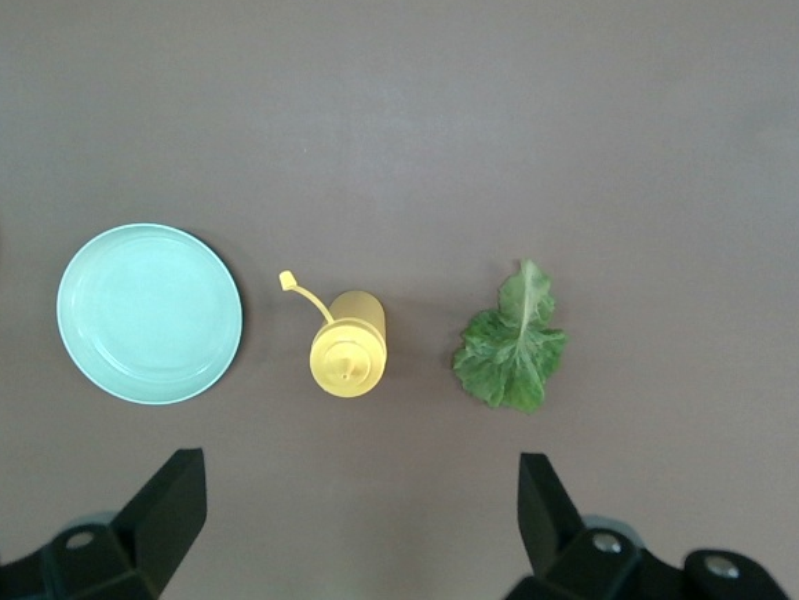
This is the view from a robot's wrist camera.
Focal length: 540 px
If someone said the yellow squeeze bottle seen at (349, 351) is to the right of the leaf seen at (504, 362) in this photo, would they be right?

no

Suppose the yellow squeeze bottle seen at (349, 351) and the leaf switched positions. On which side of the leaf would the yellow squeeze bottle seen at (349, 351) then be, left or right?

right

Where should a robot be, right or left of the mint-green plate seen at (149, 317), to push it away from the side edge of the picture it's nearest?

left

